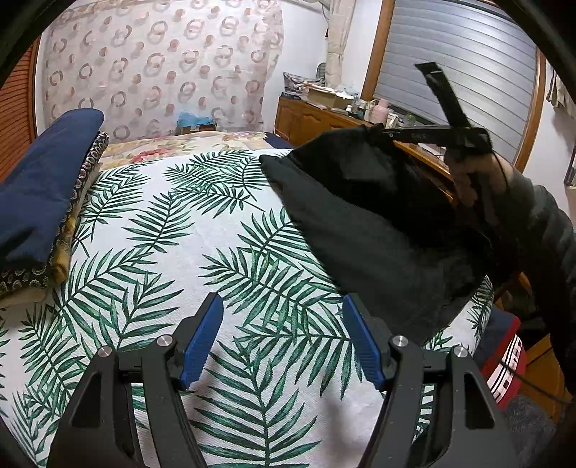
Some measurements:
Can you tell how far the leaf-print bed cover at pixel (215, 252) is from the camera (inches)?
8.3

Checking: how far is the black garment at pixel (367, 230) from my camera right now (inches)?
10.4

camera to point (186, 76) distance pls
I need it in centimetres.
137.5

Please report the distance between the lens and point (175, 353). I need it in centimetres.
7.0

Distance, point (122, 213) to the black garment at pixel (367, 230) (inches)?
12.1

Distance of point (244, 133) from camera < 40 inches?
No

